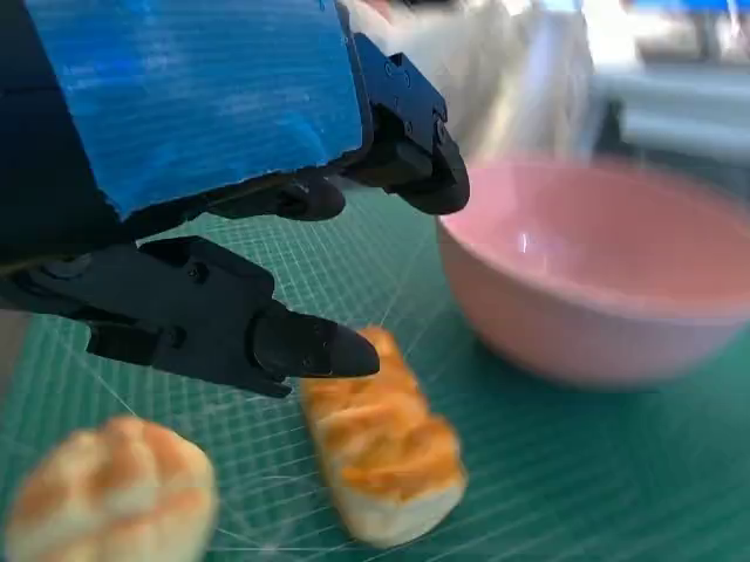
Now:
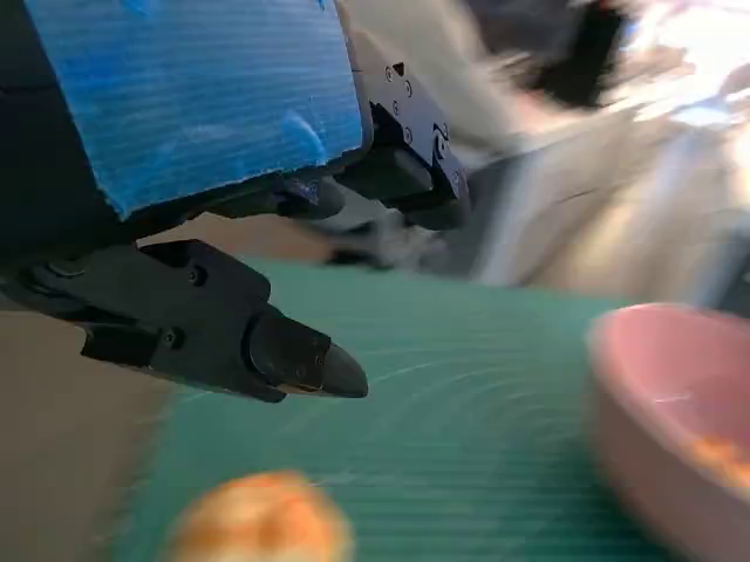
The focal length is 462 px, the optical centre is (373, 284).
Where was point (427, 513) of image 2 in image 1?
hidden
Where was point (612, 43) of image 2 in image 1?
out of view
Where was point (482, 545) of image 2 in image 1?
hidden
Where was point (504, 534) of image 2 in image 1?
hidden
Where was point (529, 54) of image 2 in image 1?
out of view
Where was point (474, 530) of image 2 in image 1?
hidden
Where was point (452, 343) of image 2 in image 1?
[339, 248]
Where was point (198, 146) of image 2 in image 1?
on the gripper
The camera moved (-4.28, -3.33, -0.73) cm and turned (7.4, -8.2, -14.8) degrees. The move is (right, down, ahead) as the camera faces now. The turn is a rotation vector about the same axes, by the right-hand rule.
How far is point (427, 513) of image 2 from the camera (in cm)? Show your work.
Match in image 1: hidden, so can't triangulate
Depth by eye: about 27.1 cm
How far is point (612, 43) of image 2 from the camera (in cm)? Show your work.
Match in image 1: out of view, so can't triangulate
Depth by eye: about 130.6 cm
